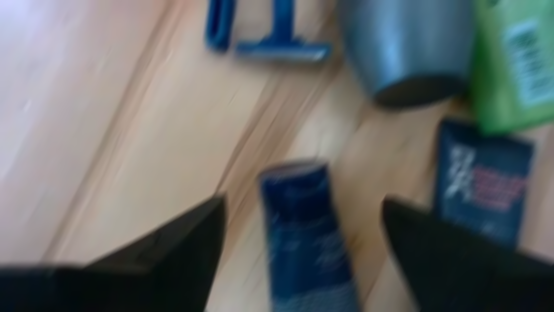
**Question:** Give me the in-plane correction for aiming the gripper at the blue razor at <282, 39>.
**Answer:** Shift 0.9 cm left and 6.2 cm up.

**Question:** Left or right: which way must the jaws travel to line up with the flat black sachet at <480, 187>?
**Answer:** Right!

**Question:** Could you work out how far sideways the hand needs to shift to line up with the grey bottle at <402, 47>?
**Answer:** For the grey bottle at <402, 47>: 3.1 cm right.

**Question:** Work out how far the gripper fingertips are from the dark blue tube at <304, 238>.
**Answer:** The gap is 1.2 cm.

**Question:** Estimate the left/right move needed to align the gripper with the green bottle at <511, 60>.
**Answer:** About 8.0 cm right, I think.

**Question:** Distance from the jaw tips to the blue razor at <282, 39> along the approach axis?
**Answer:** Close to 2.7 cm.

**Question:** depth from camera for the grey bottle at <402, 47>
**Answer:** About 9.3 cm.

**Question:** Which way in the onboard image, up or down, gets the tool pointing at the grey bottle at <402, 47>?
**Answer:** Shift up, then it points at the grey bottle at <402, 47>.

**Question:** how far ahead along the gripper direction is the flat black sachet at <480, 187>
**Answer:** 1.5 cm more.

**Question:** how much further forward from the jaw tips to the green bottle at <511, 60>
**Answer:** I'd say 1.8 cm.

